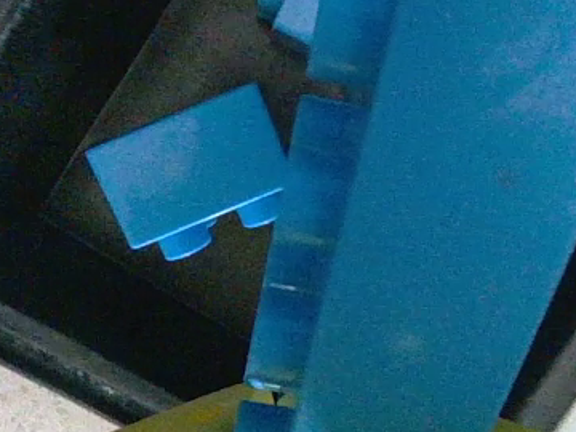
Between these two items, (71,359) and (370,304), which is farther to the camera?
(71,359)

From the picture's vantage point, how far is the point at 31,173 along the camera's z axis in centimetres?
14.6

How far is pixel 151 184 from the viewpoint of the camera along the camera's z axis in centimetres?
10.9

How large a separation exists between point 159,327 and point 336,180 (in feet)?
0.382

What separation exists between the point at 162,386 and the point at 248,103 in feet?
0.236

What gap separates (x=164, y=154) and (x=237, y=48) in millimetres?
69

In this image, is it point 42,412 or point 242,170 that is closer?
point 242,170

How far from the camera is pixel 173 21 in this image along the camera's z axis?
0.166 metres

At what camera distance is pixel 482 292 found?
2.18 inches

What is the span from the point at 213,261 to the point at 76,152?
4.7 cm

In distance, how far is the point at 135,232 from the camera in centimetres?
11.1

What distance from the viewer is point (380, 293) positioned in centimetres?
5.7

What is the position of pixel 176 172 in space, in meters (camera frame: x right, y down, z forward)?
(-0.019, -0.008, 0.109)

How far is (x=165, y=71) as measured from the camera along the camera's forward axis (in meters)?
0.169

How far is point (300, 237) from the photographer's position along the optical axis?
0.061 metres

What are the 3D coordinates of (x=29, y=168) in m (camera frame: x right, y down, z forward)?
(-0.057, -0.011, 0.142)

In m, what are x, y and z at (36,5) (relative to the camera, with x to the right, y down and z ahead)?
(-0.038, -0.032, 0.095)

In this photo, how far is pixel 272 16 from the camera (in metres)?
0.141

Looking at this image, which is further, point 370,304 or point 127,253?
point 127,253

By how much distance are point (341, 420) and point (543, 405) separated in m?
0.064

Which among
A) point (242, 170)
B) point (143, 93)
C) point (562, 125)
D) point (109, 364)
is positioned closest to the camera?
point (562, 125)

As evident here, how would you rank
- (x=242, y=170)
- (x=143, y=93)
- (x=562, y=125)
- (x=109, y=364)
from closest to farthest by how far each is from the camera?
(x=562, y=125) < (x=242, y=170) < (x=109, y=364) < (x=143, y=93)

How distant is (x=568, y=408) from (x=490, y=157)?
0.257 feet
